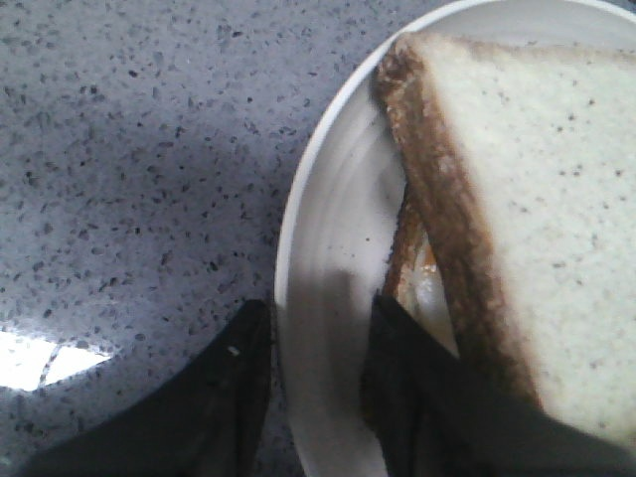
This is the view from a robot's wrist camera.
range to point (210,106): 0.147 m
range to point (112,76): 0.140 m
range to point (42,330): 0.127 m
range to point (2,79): 0.132 m
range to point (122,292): 0.134 m
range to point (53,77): 0.136 m
